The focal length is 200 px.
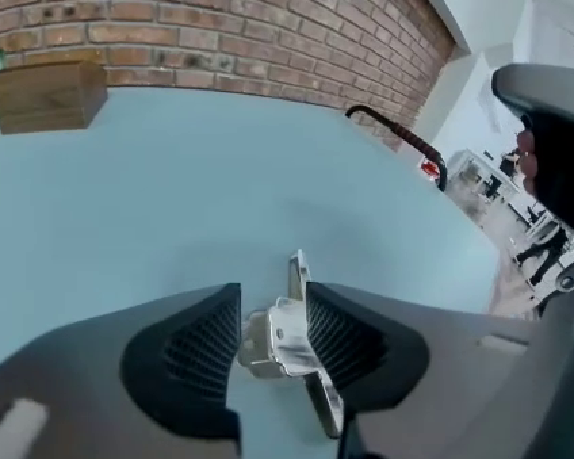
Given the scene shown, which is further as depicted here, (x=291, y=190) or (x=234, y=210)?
(x=291, y=190)

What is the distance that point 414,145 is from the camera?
57.3cm

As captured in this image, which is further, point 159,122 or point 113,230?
point 159,122

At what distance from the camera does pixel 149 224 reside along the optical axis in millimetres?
187

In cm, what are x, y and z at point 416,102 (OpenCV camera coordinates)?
(87.1, -78.3, 104.6)

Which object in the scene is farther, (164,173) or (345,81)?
(345,81)

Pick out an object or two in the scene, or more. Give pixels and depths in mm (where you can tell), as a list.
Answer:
- light blue table [110, 229]: 166 mm
- small shiny metal bracket [284, 337]
- cardboard box [42, 95]

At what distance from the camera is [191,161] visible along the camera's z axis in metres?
0.27

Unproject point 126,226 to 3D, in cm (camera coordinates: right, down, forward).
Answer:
(-16.2, 0.4, 17.5)

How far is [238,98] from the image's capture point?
0.51 meters

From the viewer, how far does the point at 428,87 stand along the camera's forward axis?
3.229 ft

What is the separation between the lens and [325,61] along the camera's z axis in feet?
1.89

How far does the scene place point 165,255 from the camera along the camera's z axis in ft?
0.58

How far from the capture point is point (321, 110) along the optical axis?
689mm

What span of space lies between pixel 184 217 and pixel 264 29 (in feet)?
1.94

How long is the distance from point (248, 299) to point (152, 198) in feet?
0.51

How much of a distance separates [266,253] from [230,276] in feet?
0.15

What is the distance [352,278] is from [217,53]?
2.040ft
